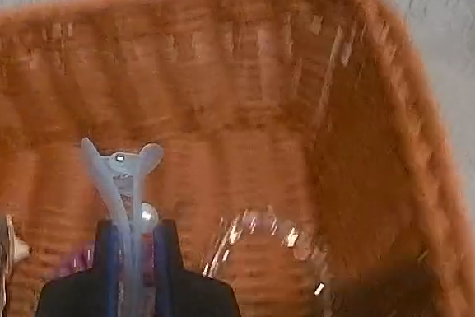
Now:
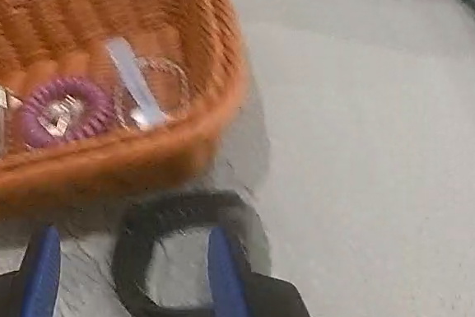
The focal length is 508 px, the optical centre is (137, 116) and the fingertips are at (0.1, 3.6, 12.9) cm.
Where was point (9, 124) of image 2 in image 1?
[7, 290]
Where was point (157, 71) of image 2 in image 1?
[274, 244]
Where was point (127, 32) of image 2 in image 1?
[215, 128]
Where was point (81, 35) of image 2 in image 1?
[137, 119]
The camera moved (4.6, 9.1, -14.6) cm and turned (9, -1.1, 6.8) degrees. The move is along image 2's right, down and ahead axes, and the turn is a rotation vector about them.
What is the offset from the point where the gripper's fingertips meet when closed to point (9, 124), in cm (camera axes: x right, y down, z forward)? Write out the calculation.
Same point in image 1: (7, 290)
Lens distortion: significant, but it mostly cancels in the depth
Without the rotation = (7, 290) rotated by (-9, 1.1, -6.8) degrees = (36, 399)
Shift in y = 399 − 124 = 275 px
Pixels from centre = 399 − 116 = 283 px
Depth = (focal length × move down − pixels from centre × move ahead) / shift = (508 × 9.1 − 283 × (-14.6)) / 275 = (4622.8 − (-4131.8)) / 275 = 8754.6 / 275 = 31.8 cm
Right of the camera ≈ -8.2 cm
Down from the camera ≈ 0.5 cm
From the fingertips = (right, down, depth) − fingertips = (-8.2, 0.5, 31.8) − (0.1, 3.6, 12.9) = (-8.3, -3.1, 18.9) cm
Would closing now pinch that exact spot? no
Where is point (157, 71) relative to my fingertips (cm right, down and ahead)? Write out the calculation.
Same point in image 1: (274, 244)
Lens distortion: small
Without the rotation = (274, 244) rotated by (-9, 1.1, -6.8) degrees = (312, 315)
Shift in y = 315 − 71 = 244 px
Pixels from centre = 315 − 116 = 199 px
Depth = (focal length × move down − pixels from centre × move ahead) / shift = (508 × 9.1 − 199 × (-14.6)) / 244 = (4622.8 − (-2905.4)) / 244 = 7528.2 / 244 = 30.9 cm
Right of the camera = (x − centre x) × depth / focal length = (157 − 137) × 30.9 / 508 = 1.2 cm
Down from the camera = (y − centre y) × depth / focal length = (71 − 116) × 30.9 / 508 = -2.7 cm
From the fingertips = (right, down, depth) − fingertips = (1.2, -2.7, 30.9) − (0.1, 3.6, 12.9) = (1.1, -6.3, 18.0) cm
Would closing now pinch that exact spot? no
